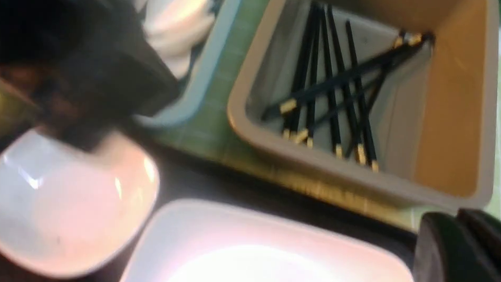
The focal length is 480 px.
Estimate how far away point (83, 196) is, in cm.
41.1
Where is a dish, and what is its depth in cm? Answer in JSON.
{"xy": [63, 201], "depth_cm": 40.6}
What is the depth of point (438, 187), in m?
0.451
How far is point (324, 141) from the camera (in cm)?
49.6
